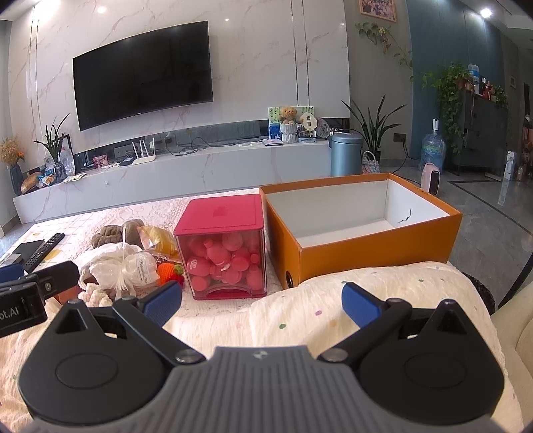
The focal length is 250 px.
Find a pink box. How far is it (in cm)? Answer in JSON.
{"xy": [219, 233], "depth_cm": 30.0}
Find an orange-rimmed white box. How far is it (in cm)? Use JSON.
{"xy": [328, 224], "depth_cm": 48.1}
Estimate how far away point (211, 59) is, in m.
1.595
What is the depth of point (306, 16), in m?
1.487
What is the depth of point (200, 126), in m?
1.847
